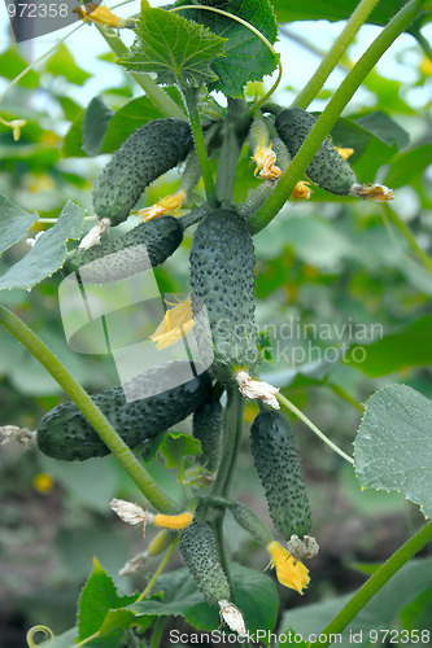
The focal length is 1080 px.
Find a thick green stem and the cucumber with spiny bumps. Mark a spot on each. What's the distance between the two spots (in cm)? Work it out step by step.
Thick green stem: pixel (200, 144), depth ≈ 55.4 cm
Cucumber with spiny bumps: pixel (225, 292), depth ≈ 55.6 cm
Offset across the image ≈ 7.6 cm
Depth offset = 55.6 − 55.4 = 0.2 cm
Total distance = √(offset across the image² + depth offset²) = √(7.6² + 0.2²) = 7.6 cm
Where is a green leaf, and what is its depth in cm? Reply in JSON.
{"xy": [206, 614], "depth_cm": 64.0}
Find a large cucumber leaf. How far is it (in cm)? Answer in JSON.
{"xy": [173, 49], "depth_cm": 52.9}
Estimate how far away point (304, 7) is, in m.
0.72
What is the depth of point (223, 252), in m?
0.56
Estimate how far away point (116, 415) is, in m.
0.62
